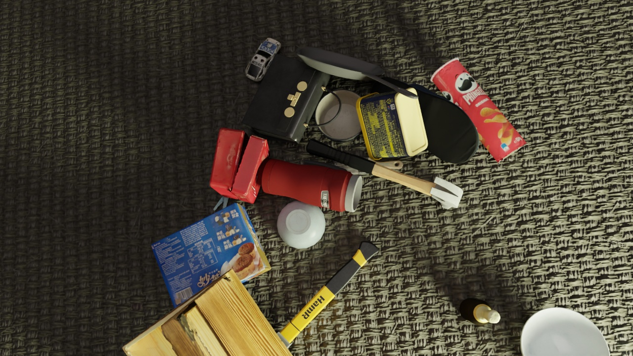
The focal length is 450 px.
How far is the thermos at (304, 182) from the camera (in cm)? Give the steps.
Edges: (260, 172), (360, 196)
Real size across the line of sight ≈ 21.8 cm
Size in the image = √((360 - 260)² + (196 - 172)²) = 103 px
Depth = focal length · real size / size in the image = 450 · 21.8 / 103 = 95.2 cm
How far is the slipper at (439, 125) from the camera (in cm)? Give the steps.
Edges: (385, 77), (465, 162)
Real size across the line of sight ≈ 24.6 cm
Size in the image = √((465 - 385)² + (162 - 77)²) = 117 px
Depth = focal length · real size / size in the image = 450 · 24.6 / 117 = 94.6 cm
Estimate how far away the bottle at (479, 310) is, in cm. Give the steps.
Edges: (460, 303), (499, 321)
Real size across the line of sight ≈ 7.7 cm
Size in the image = √((499 - 460)² + (321 - 303)²) = 43 px
Depth = focal length · real size / size in the image = 450 · 7.7 / 43 = 80.6 cm
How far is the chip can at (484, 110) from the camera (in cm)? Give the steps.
Edges: (441, 66), (511, 153)
Real size across the line of sight ≈ 23.5 cm
Size in the image = √((511 - 441)² + (153 - 66)²) = 112 px
Depth = focal length · real size / size in the image = 450 · 23.5 / 112 = 94.4 cm
